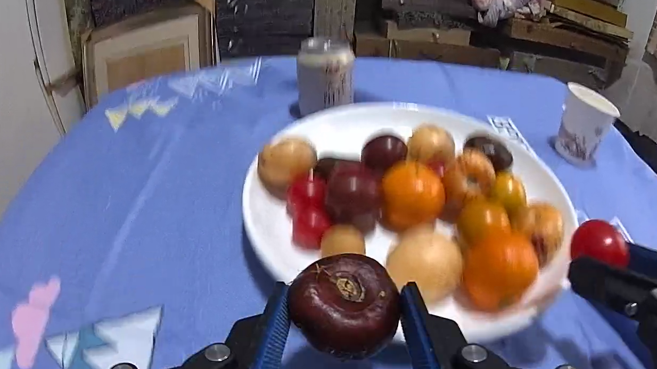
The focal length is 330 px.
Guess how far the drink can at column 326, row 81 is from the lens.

Looks like 32.8 centimeters.

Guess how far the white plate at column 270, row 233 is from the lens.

Looks like 20.3 centimeters.

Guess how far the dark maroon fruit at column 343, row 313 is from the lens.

Looks like 10.4 centimeters.

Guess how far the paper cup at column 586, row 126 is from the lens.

Looks like 28.6 centimeters.

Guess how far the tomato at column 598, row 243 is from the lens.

Looks like 11.3 centimeters.

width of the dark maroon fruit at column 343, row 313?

3.8 centimeters

